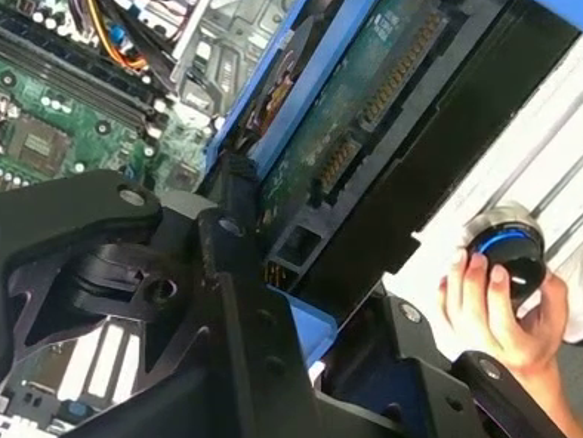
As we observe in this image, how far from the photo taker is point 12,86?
1.370 feet

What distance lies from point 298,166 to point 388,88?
28mm

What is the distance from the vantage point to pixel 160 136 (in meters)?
0.44

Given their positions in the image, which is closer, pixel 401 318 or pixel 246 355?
pixel 246 355

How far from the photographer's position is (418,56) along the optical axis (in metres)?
0.10

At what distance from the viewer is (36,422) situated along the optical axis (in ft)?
1.29

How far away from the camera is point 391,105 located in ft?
0.35

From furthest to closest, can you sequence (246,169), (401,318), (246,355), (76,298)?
(246,169) → (401,318) → (76,298) → (246,355)

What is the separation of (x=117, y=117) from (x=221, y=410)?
39.1cm

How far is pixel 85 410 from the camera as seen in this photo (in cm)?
41.2

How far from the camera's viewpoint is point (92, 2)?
345 millimetres

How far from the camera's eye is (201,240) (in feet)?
0.35

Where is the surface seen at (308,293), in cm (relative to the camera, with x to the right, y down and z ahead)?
(0.3, 1.5, 12.2)

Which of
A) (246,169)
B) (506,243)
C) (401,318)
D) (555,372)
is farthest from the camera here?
(555,372)

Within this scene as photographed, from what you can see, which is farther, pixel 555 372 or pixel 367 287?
pixel 555 372

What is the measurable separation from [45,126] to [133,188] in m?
0.37

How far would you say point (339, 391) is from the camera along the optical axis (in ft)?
0.40

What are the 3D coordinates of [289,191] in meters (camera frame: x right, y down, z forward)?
(-0.001, -0.006, 0.124)

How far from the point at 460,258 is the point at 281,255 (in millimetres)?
413

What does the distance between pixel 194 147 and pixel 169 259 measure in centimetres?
35.2

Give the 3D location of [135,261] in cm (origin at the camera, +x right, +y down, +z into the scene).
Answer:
(-2.8, 0.8, 10.3)

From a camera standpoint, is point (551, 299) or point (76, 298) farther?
point (551, 299)

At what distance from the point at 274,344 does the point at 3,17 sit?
0.39 meters
